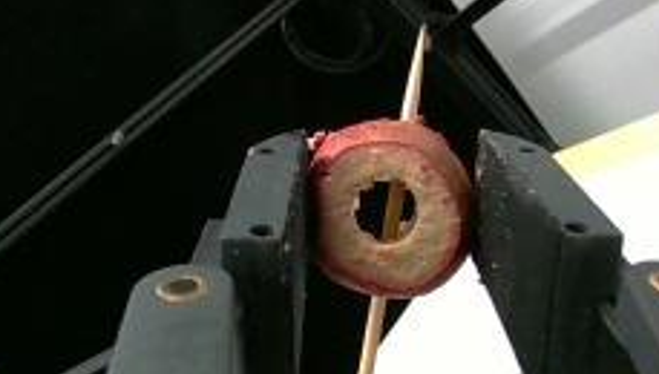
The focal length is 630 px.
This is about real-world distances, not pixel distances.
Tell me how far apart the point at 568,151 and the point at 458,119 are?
871mm

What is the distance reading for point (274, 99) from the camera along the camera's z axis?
134.7 cm

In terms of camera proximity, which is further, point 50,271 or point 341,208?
point 50,271

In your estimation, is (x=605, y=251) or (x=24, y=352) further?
(x=24, y=352)

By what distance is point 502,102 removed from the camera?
1.392 m

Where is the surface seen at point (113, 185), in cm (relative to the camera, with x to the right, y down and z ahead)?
(-40.4, -0.5, 118.4)

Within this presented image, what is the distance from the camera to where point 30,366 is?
1104mm

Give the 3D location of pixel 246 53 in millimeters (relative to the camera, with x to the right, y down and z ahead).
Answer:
(-177, -287, 1325)

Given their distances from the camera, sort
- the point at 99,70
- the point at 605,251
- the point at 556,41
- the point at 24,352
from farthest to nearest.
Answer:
the point at 556,41 → the point at 99,70 → the point at 24,352 → the point at 605,251

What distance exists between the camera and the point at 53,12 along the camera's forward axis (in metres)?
1.176

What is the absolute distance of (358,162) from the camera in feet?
0.284

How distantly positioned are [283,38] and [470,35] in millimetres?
416

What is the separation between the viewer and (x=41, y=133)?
114.8 cm

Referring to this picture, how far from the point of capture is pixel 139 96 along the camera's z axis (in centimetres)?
122.5

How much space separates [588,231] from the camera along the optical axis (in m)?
0.070

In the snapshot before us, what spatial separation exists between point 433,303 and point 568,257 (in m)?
0.484

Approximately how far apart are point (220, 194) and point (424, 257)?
1213mm

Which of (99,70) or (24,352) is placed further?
(99,70)

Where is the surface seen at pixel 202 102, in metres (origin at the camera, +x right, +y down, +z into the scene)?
(-0.258, -0.175, 1.277)

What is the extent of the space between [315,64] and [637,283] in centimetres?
135.1

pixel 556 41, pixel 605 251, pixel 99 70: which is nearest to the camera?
pixel 605 251

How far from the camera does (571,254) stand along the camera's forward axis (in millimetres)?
70

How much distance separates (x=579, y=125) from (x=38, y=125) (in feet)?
4.160
